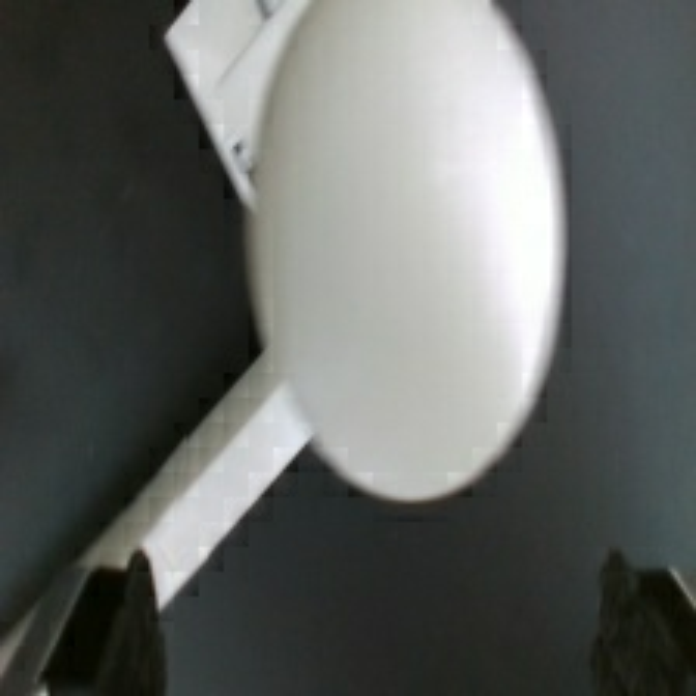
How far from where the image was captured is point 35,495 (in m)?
0.229

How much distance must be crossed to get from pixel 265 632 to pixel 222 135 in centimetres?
15.5

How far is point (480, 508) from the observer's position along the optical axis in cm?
27.6

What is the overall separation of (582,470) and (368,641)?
0.442ft

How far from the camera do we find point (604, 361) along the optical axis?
0.876 ft

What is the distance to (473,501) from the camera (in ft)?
0.899

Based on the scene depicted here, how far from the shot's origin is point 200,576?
25.4 centimetres

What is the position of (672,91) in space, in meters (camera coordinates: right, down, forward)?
(0.154, -0.068, 0.237)

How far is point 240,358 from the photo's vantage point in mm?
230

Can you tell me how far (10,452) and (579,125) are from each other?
276 mm

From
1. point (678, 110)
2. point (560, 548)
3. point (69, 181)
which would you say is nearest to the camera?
point (69, 181)

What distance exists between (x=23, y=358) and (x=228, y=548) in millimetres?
104

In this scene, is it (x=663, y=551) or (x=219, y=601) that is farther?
(x=663, y=551)

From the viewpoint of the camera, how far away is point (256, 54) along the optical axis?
186 millimetres

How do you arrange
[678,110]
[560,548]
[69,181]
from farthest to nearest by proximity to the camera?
[560,548], [678,110], [69,181]

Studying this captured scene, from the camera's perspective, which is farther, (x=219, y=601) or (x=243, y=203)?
(x=219, y=601)

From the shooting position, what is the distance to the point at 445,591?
286 mm

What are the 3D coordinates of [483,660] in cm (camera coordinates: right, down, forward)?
(8.0, 11.0, 30.3)

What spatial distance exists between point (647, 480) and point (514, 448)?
0.090 metres

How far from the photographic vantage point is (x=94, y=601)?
0.241 feet

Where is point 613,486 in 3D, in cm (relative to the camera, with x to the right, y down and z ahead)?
(15.3, 4.7, 28.9)

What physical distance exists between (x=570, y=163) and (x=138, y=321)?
0.672 feet

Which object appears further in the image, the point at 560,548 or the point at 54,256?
the point at 560,548
